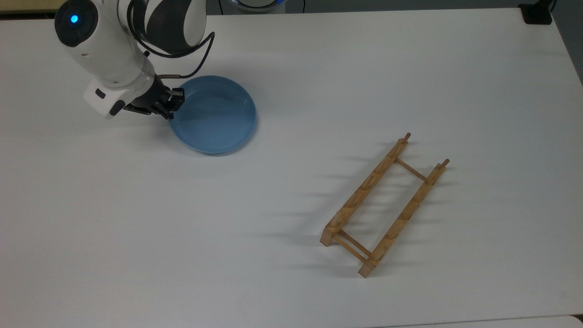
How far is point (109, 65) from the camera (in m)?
0.619
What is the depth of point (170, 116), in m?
0.905
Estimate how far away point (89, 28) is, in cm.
56.5
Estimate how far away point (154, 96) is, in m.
0.765
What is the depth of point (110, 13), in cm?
59.8
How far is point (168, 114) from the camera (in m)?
0.889
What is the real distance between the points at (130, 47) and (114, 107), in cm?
11.8
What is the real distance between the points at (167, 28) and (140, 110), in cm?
29.6
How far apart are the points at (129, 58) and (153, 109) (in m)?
0.207
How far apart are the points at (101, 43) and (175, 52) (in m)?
0.107
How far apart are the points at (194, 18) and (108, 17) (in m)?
0.122
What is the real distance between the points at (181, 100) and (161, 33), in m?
0.229
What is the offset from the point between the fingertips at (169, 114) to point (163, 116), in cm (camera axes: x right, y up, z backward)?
-0.7, -0.7, 1.9
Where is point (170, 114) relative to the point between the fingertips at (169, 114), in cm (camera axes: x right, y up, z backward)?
0.8, -0.3, 2.1
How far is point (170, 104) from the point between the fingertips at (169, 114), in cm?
5.8
